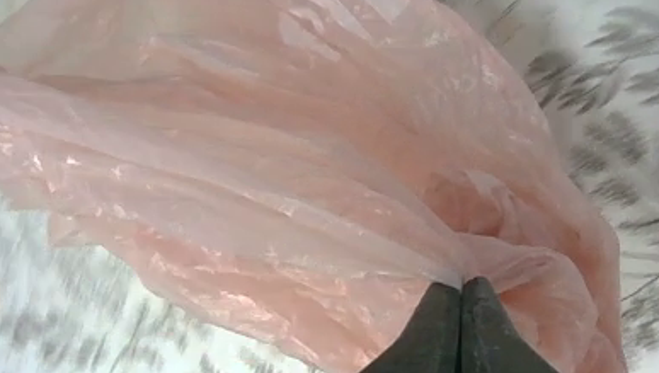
pixel (169, 343) further than 900 millimeters from cam
nope
Guess how far pixel (523, 68) is from the lens. Report lengths in millimetres. Reply in plain English.
280 millimeters, roughly.
Measure the straight-line distance from pixel (206, 348) to pixel (120, 283). Report lengths in millimetres. Reply in plain English.
Around 73 millimeters.
